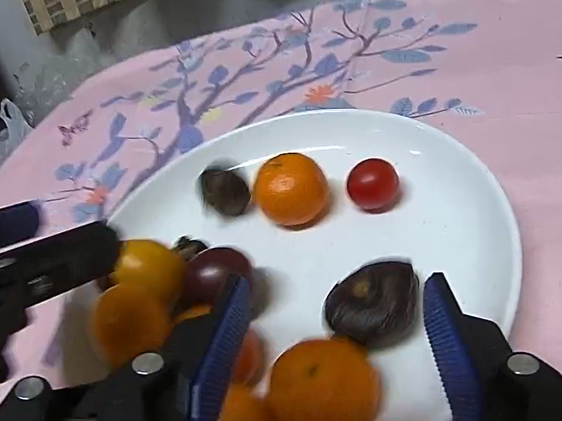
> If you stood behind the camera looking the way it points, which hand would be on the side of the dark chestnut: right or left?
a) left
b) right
b
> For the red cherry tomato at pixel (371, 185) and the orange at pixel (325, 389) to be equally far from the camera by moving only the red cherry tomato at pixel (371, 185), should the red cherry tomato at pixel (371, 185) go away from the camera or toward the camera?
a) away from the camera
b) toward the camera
b
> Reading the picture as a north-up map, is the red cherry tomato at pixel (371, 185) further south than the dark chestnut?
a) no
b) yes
a
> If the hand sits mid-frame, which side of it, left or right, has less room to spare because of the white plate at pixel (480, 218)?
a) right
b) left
a
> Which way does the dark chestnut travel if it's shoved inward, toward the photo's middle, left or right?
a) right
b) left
b
